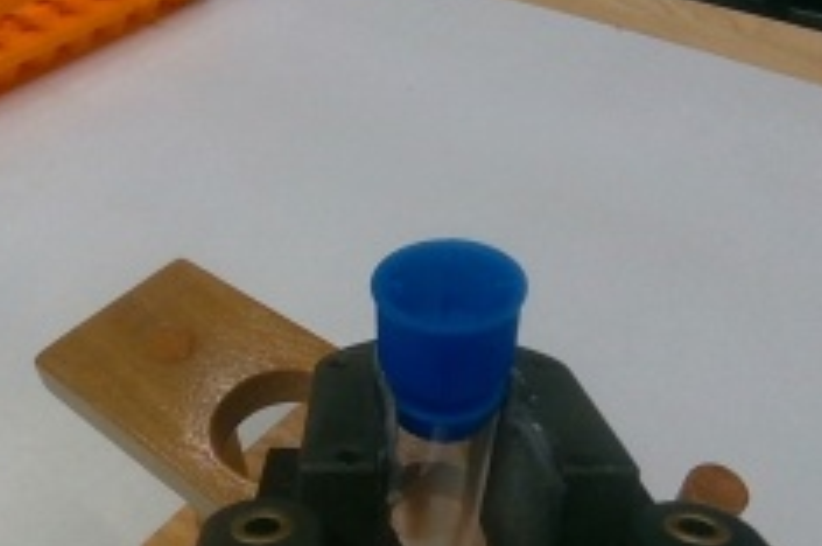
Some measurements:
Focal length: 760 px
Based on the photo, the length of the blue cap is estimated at two centimetres.
